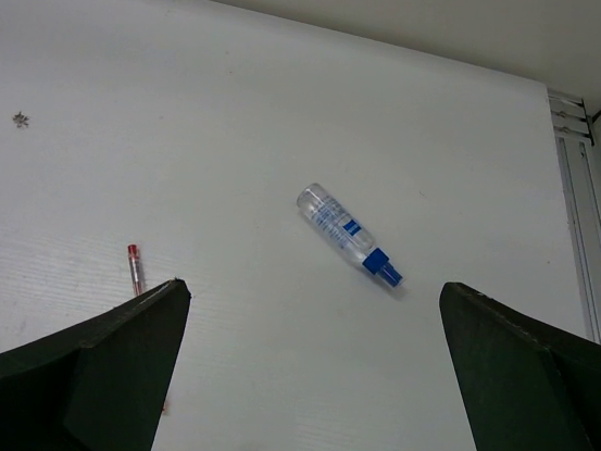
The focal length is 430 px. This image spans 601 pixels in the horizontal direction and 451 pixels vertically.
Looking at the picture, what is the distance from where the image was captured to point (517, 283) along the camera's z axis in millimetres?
435

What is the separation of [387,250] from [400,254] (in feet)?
0.046

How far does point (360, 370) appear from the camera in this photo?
1.221 feet

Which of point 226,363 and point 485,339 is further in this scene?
point 226,363

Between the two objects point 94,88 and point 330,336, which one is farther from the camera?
point 94,88

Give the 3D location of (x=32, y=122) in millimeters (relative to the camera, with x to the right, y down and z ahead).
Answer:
(-280, -108, 451)

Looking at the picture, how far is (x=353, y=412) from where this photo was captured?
0.355m

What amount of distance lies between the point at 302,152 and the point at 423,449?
0.313m

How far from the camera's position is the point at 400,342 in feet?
1.275

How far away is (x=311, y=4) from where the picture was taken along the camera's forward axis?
22.20 inches

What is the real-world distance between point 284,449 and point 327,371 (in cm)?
7.1

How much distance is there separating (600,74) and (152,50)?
597 millimetres

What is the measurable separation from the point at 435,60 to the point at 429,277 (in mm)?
328

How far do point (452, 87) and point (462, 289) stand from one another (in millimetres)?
505

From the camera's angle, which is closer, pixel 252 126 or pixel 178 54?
pixel 252 126

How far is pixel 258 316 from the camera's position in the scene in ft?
1.258

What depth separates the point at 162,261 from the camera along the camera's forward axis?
39.6 centimetres

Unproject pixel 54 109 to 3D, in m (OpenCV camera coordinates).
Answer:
(-0.262, -0.124, 0.462)

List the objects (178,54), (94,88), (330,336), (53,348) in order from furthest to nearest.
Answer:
(178,54) → (94,88) → (330,336) → (53,348)

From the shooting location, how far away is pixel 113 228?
0.405 meters

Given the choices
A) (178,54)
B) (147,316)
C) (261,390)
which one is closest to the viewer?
(147,316)

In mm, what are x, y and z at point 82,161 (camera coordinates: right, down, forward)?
(-220, -65, 436)

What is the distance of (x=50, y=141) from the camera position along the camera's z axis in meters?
0.442
